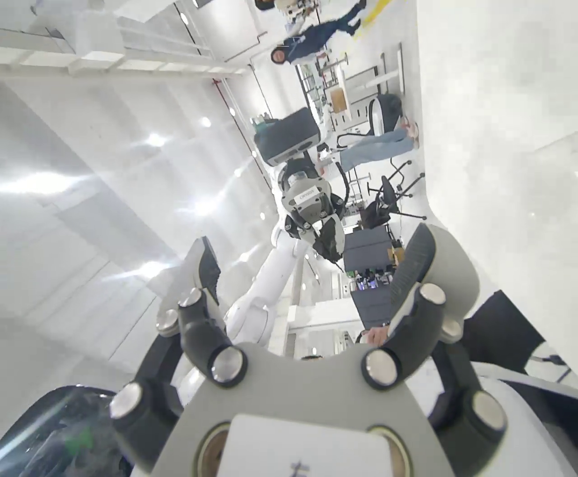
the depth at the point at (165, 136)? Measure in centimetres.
459 centimetres

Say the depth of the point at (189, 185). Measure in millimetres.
4767 millimetres

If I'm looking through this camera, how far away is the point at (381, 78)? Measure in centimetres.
237 centimetres

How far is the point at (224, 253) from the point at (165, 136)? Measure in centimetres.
302 centimetres

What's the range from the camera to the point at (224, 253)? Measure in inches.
199 inches

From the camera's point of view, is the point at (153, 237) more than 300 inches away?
no

